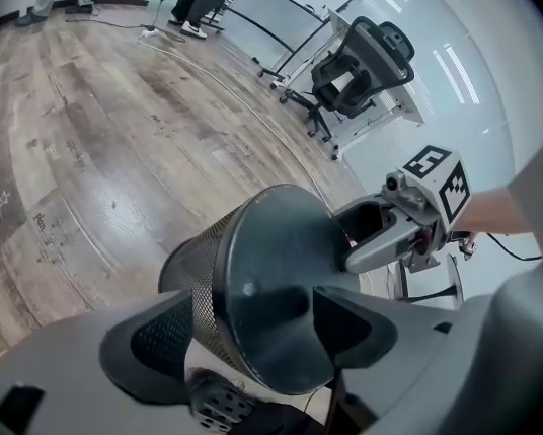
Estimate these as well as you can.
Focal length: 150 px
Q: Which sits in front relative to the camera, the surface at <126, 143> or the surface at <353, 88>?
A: I'd say the surface at <126, 143>.
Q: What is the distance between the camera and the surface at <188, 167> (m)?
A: Close to 0.370 m.
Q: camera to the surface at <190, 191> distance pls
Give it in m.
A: About 0.352 m from the camera.
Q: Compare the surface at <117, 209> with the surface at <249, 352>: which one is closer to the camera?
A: The nearer one is the surface at <249, 352>.
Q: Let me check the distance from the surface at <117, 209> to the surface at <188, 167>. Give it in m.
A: I'd say 0.210 m.
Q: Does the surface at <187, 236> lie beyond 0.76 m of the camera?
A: no
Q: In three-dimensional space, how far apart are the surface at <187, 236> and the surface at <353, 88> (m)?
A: Approximately 1.358 m.
